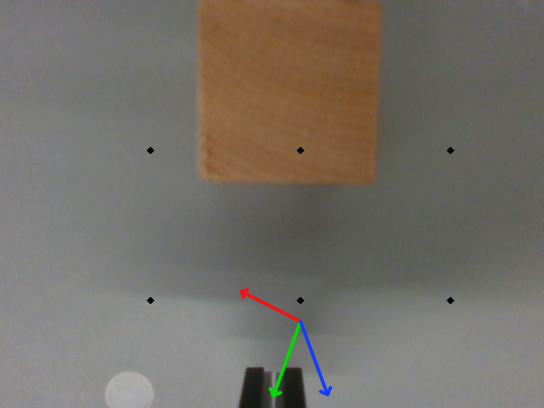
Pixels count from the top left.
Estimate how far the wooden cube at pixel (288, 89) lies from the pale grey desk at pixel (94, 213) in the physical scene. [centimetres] about 7.9 centimeters
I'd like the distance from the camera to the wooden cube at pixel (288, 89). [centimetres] about 12.4 centimeters
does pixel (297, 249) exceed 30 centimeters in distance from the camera no
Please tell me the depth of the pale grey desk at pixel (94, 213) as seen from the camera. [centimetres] about 16.6 centimeters
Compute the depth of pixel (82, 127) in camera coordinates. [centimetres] about 16.4 centimeters
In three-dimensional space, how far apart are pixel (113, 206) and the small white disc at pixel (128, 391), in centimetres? about 6.1 centimeters
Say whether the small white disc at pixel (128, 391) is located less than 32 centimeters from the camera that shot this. yes
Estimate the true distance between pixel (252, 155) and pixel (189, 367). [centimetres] about 8.3 centimeters
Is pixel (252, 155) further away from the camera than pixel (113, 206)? no
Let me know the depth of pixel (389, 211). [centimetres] about 17.1 centimeters
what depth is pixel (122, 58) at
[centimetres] about 16.3 centimeters
